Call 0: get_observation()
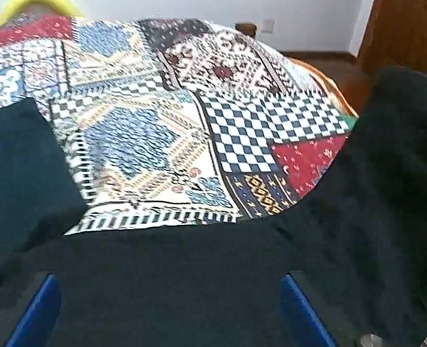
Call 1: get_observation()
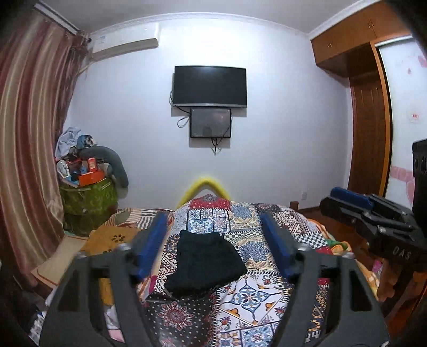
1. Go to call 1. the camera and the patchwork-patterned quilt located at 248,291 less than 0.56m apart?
yes
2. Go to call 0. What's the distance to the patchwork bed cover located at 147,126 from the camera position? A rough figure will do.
0.39m
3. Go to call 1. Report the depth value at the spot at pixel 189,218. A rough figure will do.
0.84m
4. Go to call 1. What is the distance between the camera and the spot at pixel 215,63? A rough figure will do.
1.46m
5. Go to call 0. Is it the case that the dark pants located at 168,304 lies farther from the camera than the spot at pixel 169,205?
no
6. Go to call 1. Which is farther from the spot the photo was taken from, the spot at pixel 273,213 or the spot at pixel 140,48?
the spot at pixel 140,48
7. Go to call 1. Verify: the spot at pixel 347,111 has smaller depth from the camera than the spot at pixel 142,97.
no
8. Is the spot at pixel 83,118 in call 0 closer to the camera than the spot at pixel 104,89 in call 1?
yes
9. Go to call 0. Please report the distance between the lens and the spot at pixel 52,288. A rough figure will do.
0.10m
